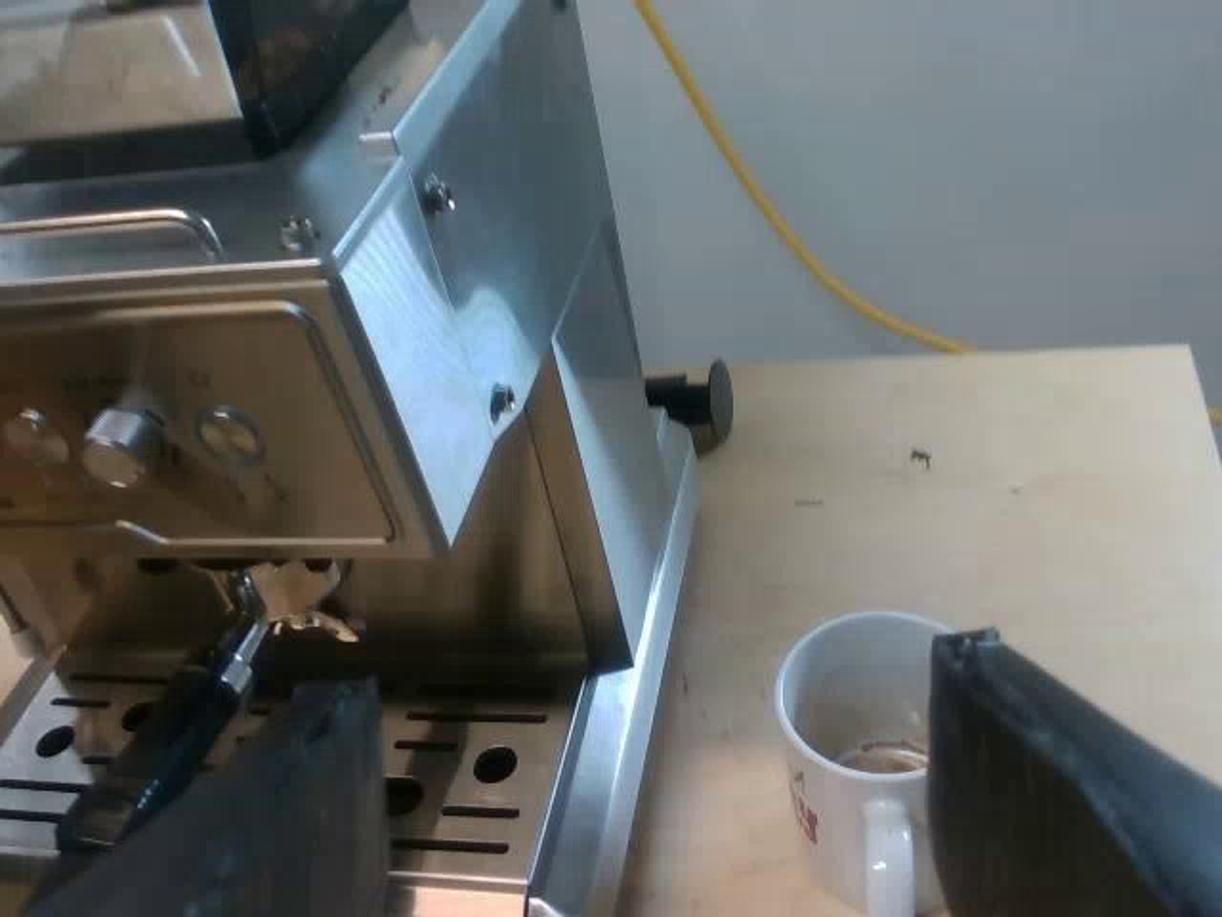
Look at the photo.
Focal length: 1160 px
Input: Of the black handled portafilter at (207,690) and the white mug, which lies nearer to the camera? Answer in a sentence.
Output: Of the two, the black handled portafilter at (207,690) and the white mug, the one nearest the camera is the black handled portafilter.
